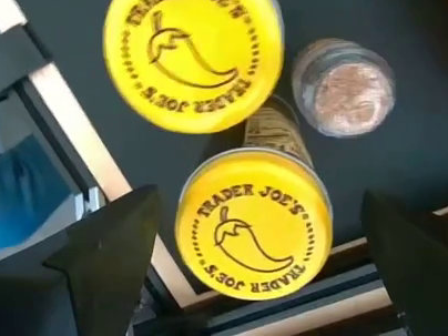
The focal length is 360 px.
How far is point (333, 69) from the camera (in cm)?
14.0
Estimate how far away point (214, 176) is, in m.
0.105
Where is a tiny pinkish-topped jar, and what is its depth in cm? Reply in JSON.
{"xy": [345, 86], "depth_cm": 14.1}
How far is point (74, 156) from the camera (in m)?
0.225
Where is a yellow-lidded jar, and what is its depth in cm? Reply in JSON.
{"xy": [254, 224], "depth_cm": 10.7}
